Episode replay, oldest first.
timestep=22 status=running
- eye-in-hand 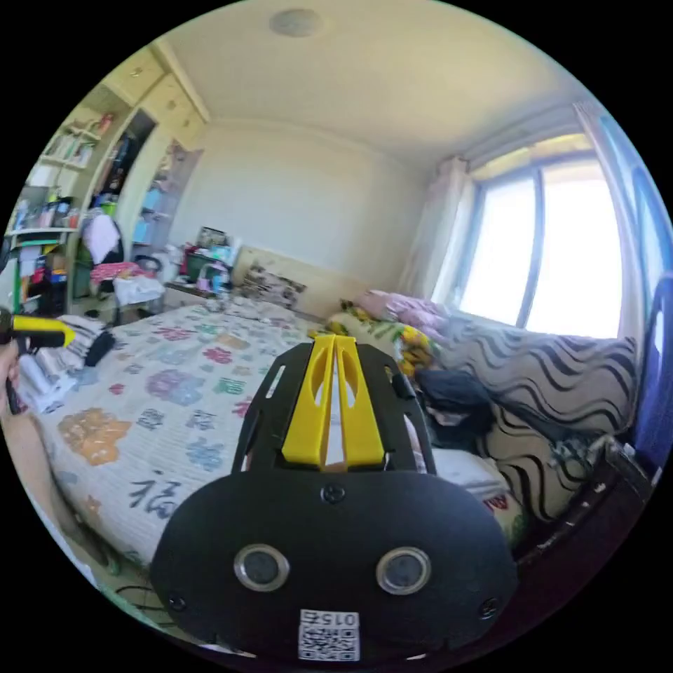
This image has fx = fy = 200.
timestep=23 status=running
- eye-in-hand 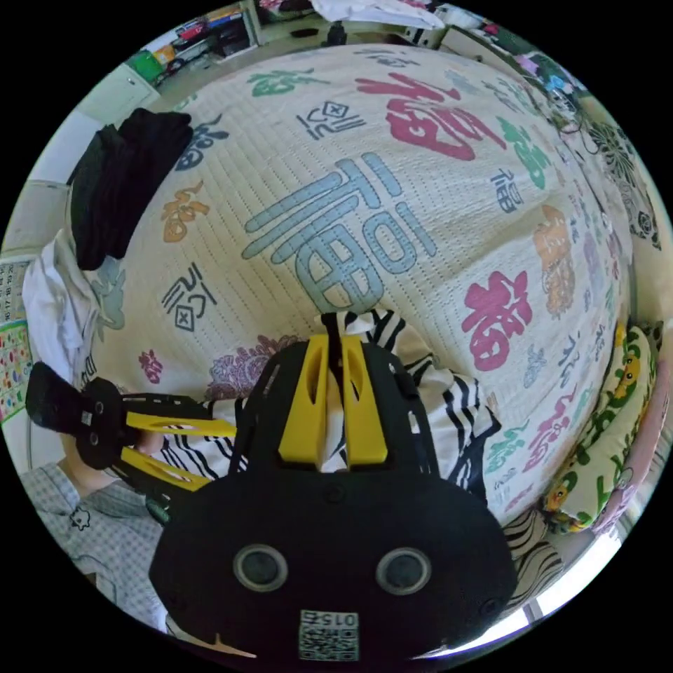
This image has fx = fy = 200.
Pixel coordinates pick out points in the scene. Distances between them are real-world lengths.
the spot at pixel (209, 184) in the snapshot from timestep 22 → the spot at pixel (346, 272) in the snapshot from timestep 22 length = 6.9ft.
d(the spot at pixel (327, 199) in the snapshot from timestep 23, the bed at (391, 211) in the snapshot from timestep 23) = 0.2ft.
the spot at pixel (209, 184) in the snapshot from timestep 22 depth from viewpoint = 5.5ft.
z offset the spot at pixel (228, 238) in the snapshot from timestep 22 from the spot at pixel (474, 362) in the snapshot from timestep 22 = 3.2ft.
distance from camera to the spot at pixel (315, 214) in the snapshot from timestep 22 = 6.6ft.
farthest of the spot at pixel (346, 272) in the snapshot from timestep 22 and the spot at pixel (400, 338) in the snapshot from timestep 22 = The spot at pixel (346, 272) in the snapshot from timestep 22.
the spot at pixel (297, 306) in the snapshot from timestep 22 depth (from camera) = 7.0ft.
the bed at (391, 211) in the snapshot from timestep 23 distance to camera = 0.5ft.
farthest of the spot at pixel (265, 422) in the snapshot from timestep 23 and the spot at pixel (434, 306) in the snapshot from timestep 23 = The spot at pixel (434, 306) in the snapshot from timestep 23.
